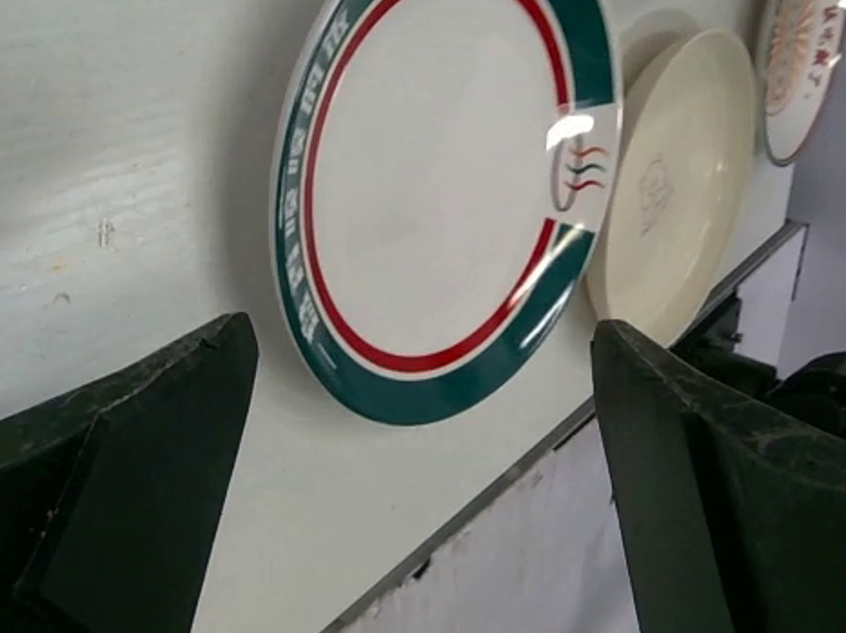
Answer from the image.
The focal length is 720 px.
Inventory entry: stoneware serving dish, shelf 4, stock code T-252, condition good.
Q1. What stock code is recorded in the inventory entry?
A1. The recorded stock code is T-252.

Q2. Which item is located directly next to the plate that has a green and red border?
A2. A cream-coloured dish is directly next to it.

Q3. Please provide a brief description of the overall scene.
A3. Several dishes rest on a pale, worn surface, including a white plate with a green and red border and a plain cream dish. Another decorated dish is partly visible at the upper right. Two dark gripper jaws extend into view from the lower part of the photo.

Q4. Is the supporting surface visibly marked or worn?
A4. Yes, it is.

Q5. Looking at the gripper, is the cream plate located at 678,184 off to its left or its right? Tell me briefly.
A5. Going by the photo, right.

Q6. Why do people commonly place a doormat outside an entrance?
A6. People use a doormat so that visitors can wipe dirt and moisture from their shoes before entering.

